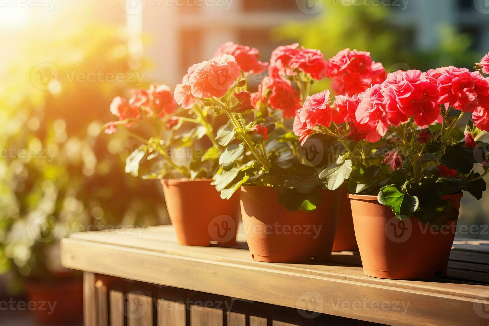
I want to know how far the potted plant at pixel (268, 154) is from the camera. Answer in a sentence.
The camera is 118.3 cm from the potted plant at pixel (268, 154).
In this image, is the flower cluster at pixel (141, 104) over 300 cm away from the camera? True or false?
False.
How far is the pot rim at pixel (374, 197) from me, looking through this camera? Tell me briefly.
Estimated at 100.0 cm.
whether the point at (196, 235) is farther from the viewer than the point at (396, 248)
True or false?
True.
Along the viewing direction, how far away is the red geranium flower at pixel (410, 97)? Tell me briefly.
Maybe 95.0 cm.
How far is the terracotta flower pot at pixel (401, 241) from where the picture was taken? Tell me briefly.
99.6 cm, roughly.
